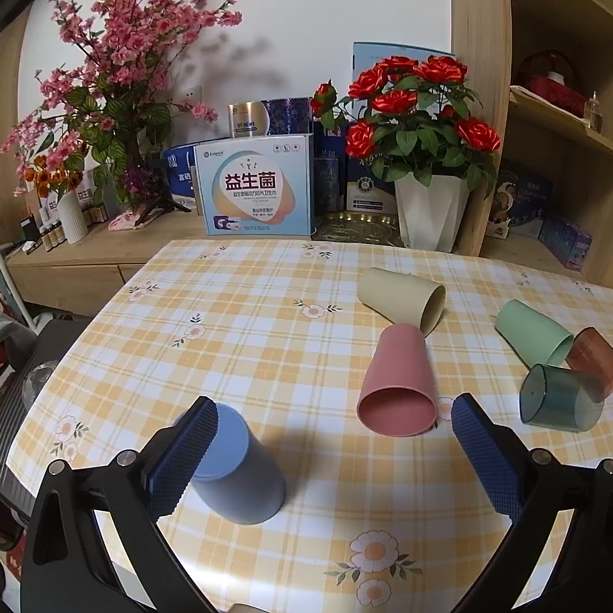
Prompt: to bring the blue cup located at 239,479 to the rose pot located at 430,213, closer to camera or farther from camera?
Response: farther

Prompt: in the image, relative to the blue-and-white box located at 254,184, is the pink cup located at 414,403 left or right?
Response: right

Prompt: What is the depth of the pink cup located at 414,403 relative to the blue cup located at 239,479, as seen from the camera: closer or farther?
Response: farther

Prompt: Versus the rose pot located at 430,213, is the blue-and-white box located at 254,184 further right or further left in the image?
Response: left

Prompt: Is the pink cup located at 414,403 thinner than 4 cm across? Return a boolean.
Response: false

